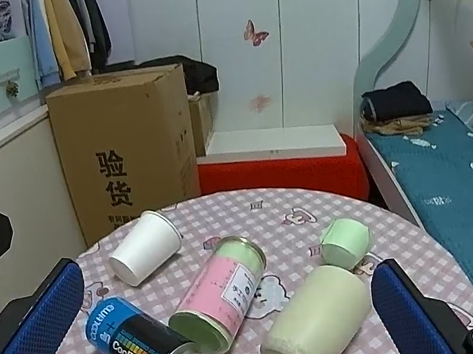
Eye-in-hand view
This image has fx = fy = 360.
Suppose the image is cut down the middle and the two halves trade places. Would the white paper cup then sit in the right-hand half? yes
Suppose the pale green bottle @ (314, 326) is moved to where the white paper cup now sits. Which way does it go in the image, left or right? left
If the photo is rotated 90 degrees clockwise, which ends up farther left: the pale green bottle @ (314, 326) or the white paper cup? the pale green bottle
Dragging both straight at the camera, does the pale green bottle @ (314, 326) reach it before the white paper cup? yes
